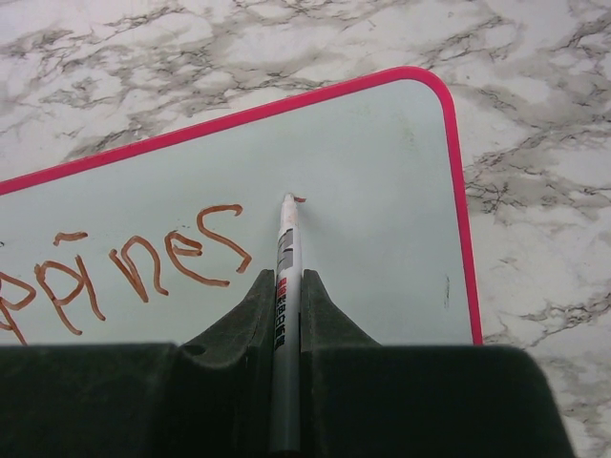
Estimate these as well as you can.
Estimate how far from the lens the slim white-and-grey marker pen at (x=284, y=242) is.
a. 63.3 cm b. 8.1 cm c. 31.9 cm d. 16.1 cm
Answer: d.
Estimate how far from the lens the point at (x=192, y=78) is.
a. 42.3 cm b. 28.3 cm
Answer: a.
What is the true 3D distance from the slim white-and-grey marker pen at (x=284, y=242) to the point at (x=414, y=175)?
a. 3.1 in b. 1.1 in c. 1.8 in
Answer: a.
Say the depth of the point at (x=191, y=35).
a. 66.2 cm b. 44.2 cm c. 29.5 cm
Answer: b.
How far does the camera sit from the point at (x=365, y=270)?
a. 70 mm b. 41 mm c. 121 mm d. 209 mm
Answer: d.
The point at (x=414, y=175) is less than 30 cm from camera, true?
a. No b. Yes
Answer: b.
